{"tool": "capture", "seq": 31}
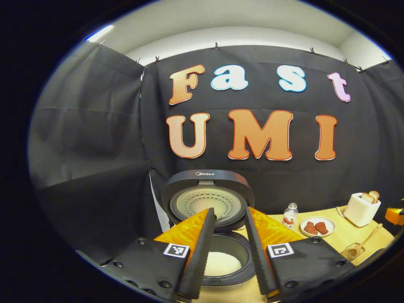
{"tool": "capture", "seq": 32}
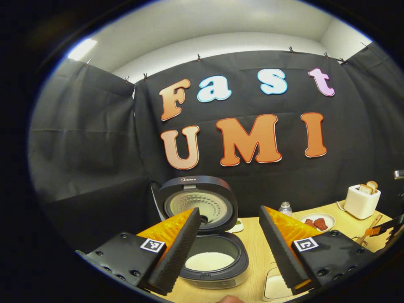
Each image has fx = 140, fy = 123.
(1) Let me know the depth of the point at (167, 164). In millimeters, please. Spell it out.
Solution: One thousand thirty-three millimetres.
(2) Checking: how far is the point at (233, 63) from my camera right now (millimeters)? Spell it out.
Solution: Seven hundred thirty-nine millimetres.
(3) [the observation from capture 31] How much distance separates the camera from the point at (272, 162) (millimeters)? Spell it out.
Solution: Six hundred sixty-four millimetres.
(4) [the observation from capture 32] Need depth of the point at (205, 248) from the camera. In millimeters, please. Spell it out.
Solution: Three hundred eighty millimetres.
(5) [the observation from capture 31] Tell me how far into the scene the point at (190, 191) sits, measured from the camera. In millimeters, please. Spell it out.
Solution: Three hundred one millimetres.
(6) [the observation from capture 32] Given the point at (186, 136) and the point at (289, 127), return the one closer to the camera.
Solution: The point at (289, 127).
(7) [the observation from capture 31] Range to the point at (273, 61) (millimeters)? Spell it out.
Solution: Five hundred seventy-nine millimetres.
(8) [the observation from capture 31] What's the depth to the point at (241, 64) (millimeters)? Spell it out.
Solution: Six hundred seventy millimetres.
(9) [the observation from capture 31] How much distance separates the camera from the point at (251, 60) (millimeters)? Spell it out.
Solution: Six hundred thirty-eight millimetres.
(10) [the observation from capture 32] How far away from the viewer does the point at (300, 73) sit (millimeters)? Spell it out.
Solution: Five hundred forty-five millimetres.
